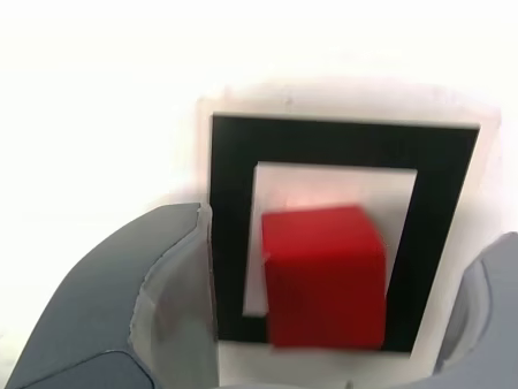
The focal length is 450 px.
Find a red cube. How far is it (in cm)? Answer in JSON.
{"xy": [325, 254], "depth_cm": 15.2}
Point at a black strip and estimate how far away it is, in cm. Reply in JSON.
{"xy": [437, 151], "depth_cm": 16.6}
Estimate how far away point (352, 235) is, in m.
0.157
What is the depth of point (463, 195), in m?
0.172
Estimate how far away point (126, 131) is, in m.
0.173
